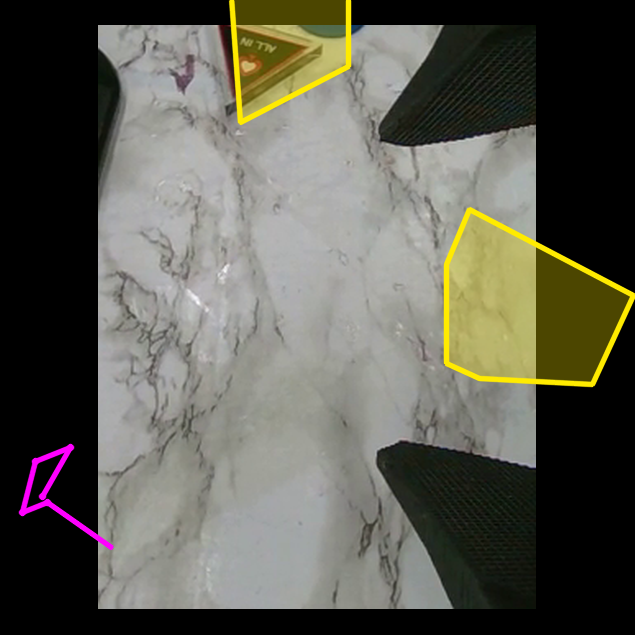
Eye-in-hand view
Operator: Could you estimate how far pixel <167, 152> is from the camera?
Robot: 340 mm.
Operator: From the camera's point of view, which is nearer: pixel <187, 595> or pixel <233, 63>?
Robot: Pixel <187, 595>.
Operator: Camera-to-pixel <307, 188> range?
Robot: 338 mm.
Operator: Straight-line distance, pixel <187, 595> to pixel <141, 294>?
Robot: 135 mm.
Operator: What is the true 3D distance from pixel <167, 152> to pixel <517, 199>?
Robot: 190 mm.
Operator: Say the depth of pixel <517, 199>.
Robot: 343 mm.
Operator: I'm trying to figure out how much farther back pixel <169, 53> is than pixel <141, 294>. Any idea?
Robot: 50 mm.
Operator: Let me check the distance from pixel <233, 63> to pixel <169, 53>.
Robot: 40 mm.
